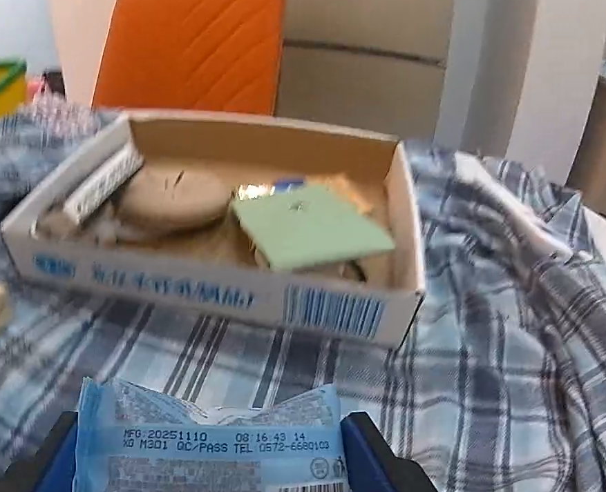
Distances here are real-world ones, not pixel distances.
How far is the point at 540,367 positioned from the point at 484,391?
47 mm

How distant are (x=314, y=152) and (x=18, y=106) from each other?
342 mm

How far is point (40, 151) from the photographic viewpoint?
0.343 m

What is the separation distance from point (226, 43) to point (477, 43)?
3.914ft

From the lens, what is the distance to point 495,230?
0.988 feet

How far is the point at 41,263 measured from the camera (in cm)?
21.7

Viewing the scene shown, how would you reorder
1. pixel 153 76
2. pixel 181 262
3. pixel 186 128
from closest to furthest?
1. pixel 181 262
2. pixel 186 128
3. pixel 153 76

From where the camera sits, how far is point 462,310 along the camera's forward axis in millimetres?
243

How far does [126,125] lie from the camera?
1.136 feet

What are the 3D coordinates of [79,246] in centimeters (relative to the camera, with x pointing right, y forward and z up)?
(-11.8, 20.5, 0.2)

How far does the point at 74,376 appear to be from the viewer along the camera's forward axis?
182 mm

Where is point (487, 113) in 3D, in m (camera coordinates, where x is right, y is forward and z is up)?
(0.649, 1.322, 0.466)

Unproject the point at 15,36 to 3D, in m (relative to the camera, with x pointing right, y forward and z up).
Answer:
(-1.987, 2.344, 1.673)

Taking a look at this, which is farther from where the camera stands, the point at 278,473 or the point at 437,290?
the point at 437,290

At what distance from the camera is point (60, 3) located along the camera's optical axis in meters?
1.366

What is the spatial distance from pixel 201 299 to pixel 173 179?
115 mm

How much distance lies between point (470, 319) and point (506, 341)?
0.086ft

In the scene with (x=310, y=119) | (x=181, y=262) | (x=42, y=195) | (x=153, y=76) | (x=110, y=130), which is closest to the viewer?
(x=181, y=262)

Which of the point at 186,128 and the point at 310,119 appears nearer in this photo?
the point at 186,128

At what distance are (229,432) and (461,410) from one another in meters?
0.141

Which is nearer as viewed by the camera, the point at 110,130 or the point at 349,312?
the point at 349,312

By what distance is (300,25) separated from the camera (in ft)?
3.126

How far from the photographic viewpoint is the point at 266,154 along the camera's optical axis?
357 millimetres
